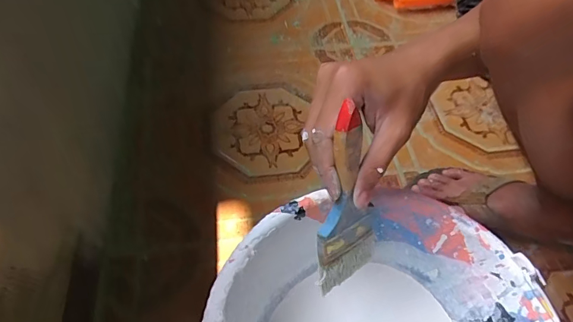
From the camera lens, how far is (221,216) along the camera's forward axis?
24.24 inches

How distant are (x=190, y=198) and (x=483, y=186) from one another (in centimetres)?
42.3

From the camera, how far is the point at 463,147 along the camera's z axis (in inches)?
28.14

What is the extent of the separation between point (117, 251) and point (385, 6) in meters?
0.753

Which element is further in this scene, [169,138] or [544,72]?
[169,138]

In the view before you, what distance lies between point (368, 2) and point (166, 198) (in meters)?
0.667

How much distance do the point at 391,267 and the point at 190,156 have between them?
13.76 inches

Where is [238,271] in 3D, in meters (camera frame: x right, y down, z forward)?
(-0.042, 0.096, 0.370)

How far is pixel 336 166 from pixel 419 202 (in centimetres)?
13.9

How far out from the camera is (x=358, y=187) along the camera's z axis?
0.329m

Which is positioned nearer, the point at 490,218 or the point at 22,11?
the point at 490,218

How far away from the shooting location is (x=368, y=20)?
946mm

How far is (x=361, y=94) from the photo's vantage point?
316mm

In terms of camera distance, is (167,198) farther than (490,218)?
Yes

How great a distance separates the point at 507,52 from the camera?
0.938 feet

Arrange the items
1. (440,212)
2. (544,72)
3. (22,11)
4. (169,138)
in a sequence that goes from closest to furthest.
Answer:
(544,72) → (440,212) → (169,138) → (22,11)

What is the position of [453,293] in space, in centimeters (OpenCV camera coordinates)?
(17.3, 13.8, 44.1)

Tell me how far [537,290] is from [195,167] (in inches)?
18.63

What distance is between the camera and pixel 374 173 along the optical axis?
1.074 feet

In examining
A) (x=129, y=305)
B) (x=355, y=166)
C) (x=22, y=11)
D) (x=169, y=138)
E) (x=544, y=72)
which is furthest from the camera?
(x=22, y=11)

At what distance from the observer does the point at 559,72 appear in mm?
266

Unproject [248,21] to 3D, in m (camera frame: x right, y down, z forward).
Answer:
(-0.082, -0.297, 0.906)

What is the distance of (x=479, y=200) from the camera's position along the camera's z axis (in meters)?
0.585
